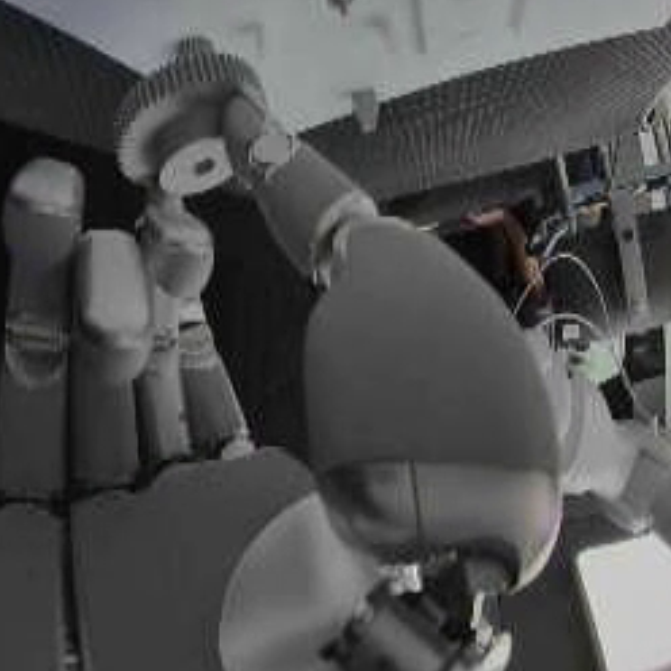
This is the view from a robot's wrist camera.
Let me know the depth of the surface at <542, 20>.
0.193m

Estimate how far from the lens the surface at <539, 31> is.
0.206m

I want to know how far the surface at <323, 101> is from the camera.
0.267m

Verify: the surface at <301, 9> has smaller depth from the camera than the surface at <320, 128>. Answer yes or no.
yes

Give me the depth of the surface at <537, 17>.
0.189m

So how far away from us is the surface at <385, 136> in this picture?
0.384m

